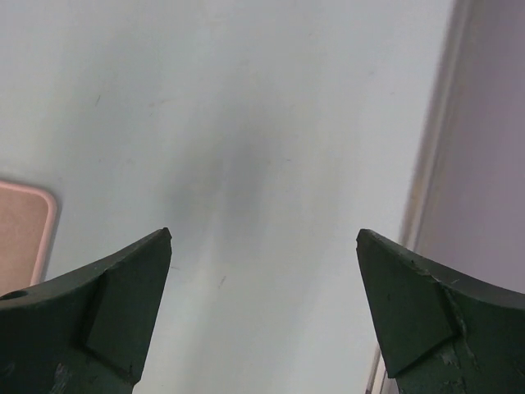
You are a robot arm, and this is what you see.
Tell me the sideways offset of the pink phone case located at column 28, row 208 relative to the end effector. Measure in inches. No need to be exact.
left: 7 inches

Compute the distance along the gripper's forward axis from the finger tips to the pink phone case. Measure in inches. No need to be exact.
2 inches

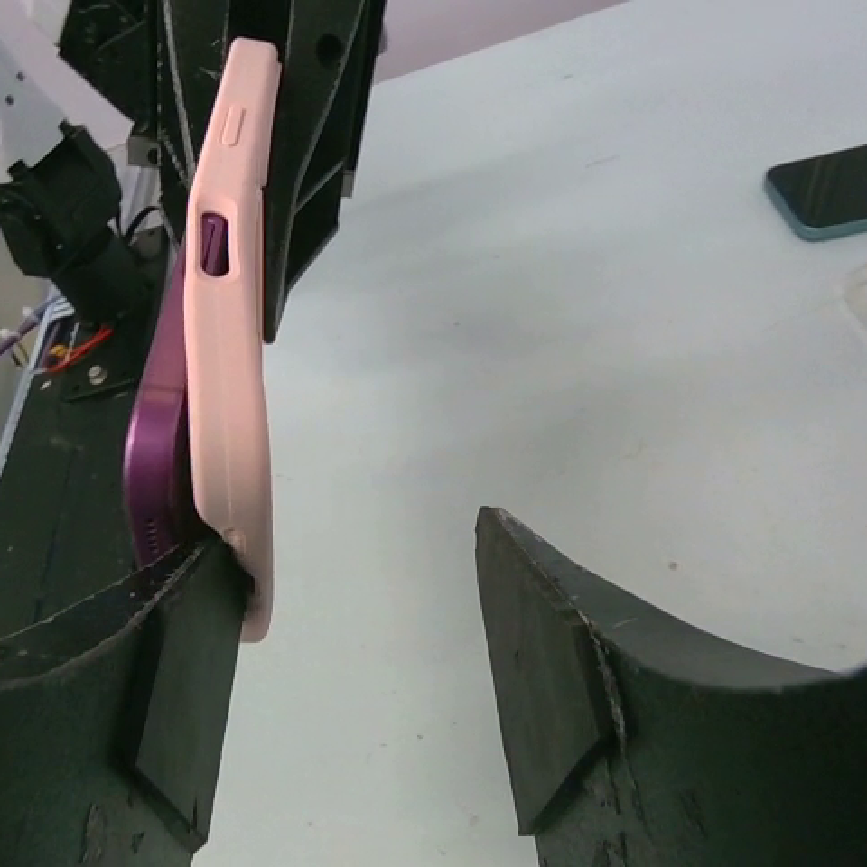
Tell me the sideways offset of the pink phone case located at column 221, row 297 relative to the end effector. Measure in inches. No need to be exact.
left: 1 inch

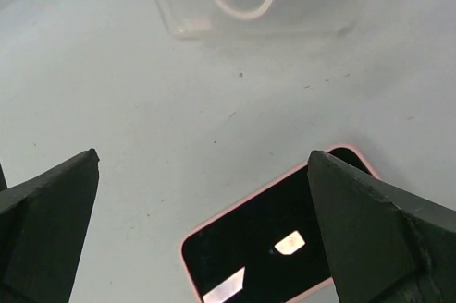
Tell me the sideways offset of the pink phone case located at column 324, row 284 relative to the end effector. Measure in inches. No need to be exact.
right: 3 inches

